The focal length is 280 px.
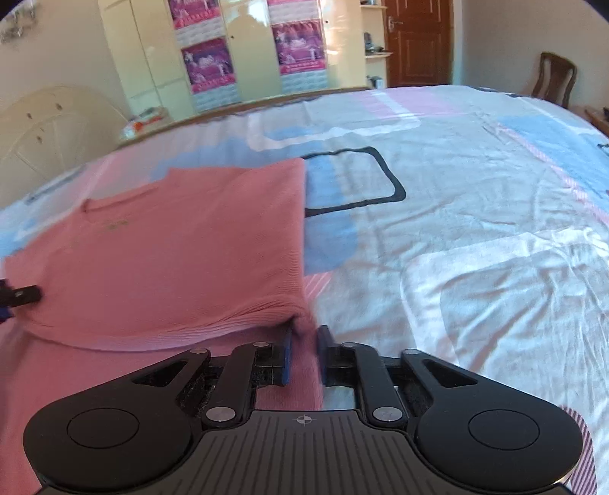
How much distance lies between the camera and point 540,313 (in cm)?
15.1

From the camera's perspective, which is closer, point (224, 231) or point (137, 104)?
point (224, 231)

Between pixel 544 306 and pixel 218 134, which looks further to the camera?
pixel 218 134

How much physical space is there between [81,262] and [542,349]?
0.444 meters

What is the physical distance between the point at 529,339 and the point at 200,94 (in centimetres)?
265.0

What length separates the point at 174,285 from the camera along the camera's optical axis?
0.699 ft

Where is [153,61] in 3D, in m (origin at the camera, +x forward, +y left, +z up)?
(1.715, 1.298, 1.719)

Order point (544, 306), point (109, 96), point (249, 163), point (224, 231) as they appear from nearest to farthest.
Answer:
point (544, 306), point (224, 231), point (249, 163), point (109, 96)

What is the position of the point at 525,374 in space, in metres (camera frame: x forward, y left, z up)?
(0.129, -0.138, -0.070)

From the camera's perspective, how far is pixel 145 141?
19.54 inches

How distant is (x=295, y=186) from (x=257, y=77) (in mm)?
2338

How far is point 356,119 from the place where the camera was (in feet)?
1.253

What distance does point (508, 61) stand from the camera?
5.288 ft

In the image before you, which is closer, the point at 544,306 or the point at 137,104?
the point at 544,306

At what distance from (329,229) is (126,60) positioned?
8.927 ft

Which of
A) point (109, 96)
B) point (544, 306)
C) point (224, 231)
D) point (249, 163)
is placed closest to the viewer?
point (544, 306)

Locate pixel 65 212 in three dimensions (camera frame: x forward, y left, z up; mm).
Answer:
(373, 436, 91)

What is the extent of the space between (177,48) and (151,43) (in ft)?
0.837

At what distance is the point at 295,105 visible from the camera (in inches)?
18.19

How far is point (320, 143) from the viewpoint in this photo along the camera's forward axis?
0.340m

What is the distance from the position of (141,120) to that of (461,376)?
8.676 ft

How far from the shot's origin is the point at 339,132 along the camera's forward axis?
1.168 feet

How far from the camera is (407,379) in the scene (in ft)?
0.247
